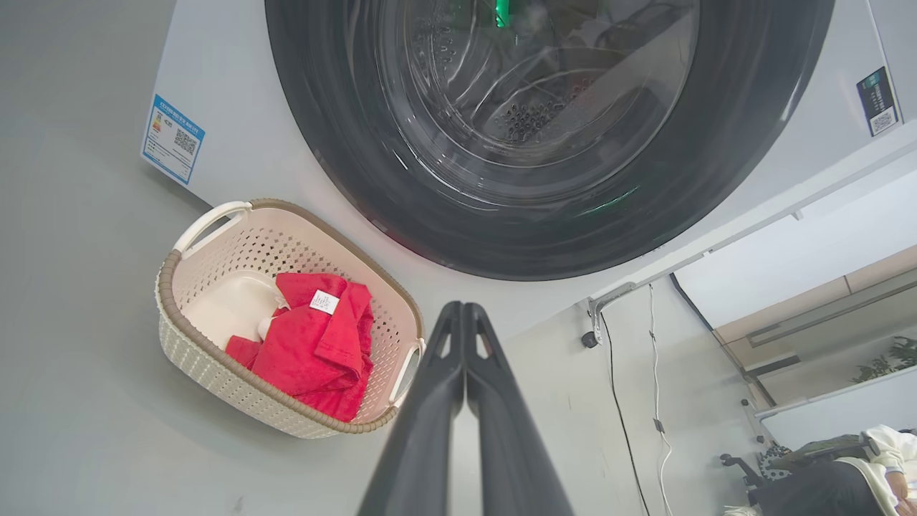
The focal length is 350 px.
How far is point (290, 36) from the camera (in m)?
0.30
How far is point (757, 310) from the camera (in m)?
3.11
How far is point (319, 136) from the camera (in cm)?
35.4
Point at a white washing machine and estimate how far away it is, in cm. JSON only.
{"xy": [539, 145], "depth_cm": 38.6}
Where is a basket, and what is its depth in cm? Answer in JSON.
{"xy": [215, 282], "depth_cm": 44.1}
